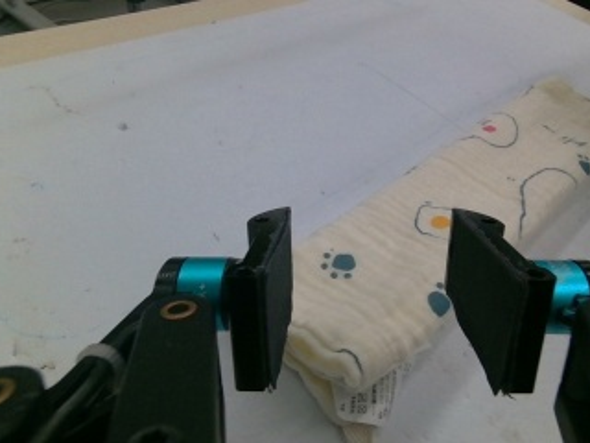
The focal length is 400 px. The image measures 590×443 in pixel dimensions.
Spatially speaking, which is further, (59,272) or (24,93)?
(24,93)

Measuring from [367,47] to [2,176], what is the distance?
0.28m

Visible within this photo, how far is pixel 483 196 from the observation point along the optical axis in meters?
0.20

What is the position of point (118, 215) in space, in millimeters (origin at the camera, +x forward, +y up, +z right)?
(208, 3, -87)

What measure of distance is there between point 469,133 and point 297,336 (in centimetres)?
17.5

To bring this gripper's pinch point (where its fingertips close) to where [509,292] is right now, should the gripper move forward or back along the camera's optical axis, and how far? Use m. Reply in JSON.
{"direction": "back", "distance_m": 0.041}

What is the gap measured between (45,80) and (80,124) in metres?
0.05

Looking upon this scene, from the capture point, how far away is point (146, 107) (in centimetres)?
26.6

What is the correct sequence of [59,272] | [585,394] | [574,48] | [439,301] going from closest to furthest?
[585,394] < [439,301] < [59,272] < [574,48]

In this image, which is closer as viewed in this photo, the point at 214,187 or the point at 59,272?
the point at 59,272

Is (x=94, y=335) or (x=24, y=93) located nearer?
(x=94, y=335)

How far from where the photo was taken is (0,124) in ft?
0.80

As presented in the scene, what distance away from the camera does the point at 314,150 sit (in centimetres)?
25.4

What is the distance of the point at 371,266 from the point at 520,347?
0.327 ft

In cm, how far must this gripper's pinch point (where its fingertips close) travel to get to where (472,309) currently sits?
3.5

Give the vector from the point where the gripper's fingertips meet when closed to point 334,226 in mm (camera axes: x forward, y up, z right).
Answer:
(76, 5, -1)

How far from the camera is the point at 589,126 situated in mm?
256

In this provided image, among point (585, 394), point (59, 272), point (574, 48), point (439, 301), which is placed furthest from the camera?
point (574, 48)

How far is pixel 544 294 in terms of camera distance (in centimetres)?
6.7

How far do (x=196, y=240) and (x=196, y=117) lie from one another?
9.9cm

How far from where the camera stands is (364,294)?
6.12 inches

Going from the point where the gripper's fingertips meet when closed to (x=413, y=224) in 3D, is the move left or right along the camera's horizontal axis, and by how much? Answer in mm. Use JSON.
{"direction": "right", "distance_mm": 36}

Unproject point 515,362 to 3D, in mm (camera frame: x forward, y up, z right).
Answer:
(70, -26, 40)

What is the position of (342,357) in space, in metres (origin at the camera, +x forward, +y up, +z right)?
(0.132, -0.045, 0.016)

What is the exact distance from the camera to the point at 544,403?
0.16 metres

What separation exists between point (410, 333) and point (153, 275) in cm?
11.6

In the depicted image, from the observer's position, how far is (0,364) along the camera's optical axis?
0.522 ft
